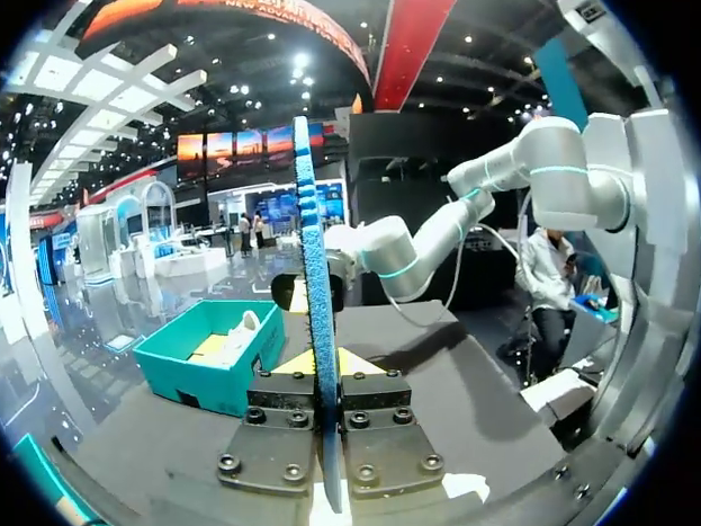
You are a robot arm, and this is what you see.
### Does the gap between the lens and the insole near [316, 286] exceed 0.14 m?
Nope

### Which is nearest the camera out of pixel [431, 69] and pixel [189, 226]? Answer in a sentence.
For pixel [431, 69] versus pixel [189, 226], closer to the camera is pixel [431, 69].

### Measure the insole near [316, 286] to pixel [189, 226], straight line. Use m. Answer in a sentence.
The real-world distance between the insole near [316, 286] and pixel [189, 226] is approximately 6.96 m.

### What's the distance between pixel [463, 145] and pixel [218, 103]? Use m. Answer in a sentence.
Pixel [463, 145] and pixel [218, 103] sit about 5.65 m from each other.

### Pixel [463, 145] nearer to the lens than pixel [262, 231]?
Yep

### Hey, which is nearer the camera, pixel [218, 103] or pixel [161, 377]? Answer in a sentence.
Checking pixel [218, 103] against pixel [161, 377], the one with less depth is pixel [161, 377].

